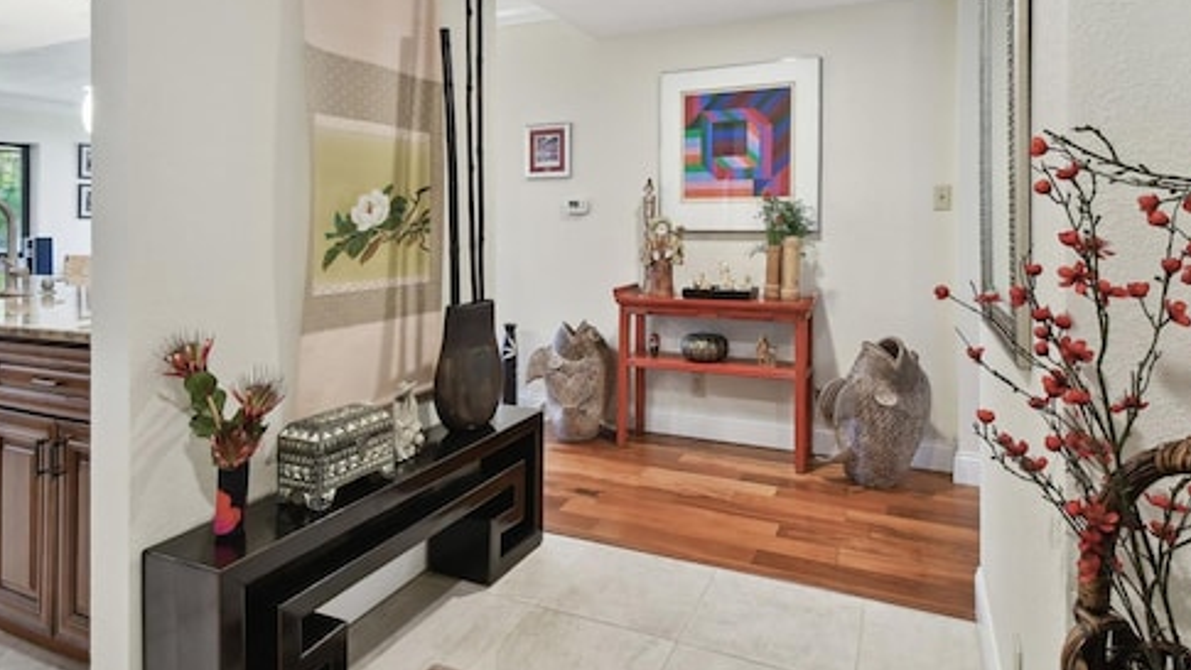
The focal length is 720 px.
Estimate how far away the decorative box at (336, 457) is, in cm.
187.3
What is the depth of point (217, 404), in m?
1.690
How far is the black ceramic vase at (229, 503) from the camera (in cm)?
169.7
